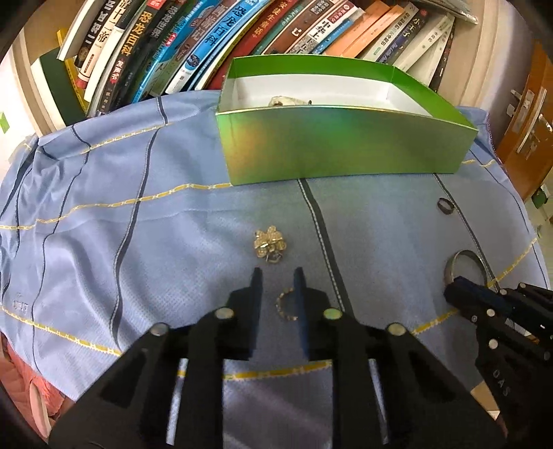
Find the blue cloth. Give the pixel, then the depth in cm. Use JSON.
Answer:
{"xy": [173, 221], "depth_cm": 16.6}

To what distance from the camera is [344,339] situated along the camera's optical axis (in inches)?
2.45

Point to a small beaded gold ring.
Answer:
(286, 306)

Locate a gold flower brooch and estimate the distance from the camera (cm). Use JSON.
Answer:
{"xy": [270, 244], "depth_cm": 14.4}

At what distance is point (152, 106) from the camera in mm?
247

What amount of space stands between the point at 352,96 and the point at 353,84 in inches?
0.86

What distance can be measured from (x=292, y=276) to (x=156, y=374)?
10.8cm

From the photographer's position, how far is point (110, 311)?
0.369ft

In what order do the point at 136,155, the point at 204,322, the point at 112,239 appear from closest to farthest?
the point at 204,322 < the point at 112,239 < the point at 136,155

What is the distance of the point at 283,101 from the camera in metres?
0.203

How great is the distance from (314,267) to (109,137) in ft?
1.212

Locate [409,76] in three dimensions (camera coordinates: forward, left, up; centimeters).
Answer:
(23.0, -21.1, 22.7)

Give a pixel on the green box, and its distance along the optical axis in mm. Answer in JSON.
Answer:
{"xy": [346, 152], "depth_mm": 165}

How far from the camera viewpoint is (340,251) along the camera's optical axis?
0.491 feet

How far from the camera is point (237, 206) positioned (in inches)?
6.86

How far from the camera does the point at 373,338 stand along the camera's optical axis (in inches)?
2.58

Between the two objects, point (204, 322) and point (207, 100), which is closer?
point (204, 322)

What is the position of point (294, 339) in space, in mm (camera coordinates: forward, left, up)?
(116, -11, -74)

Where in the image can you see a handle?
[541,127]

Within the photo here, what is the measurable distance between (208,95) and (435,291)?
1.196 ft

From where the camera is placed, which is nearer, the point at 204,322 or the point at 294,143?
the point at 204,322

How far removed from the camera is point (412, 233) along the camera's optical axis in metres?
0.156
